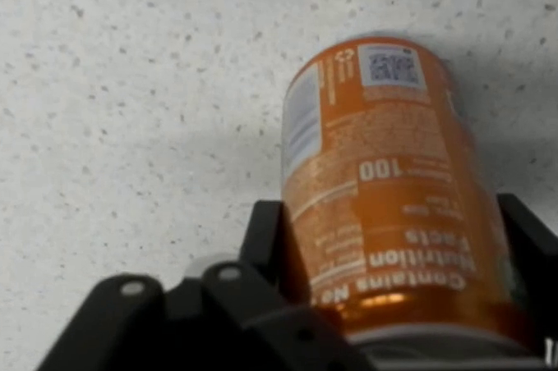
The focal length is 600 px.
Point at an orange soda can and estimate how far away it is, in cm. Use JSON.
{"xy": [383, 147], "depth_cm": 14.6}
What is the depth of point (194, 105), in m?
0.207
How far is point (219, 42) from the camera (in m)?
0.190
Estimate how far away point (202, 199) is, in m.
0.235
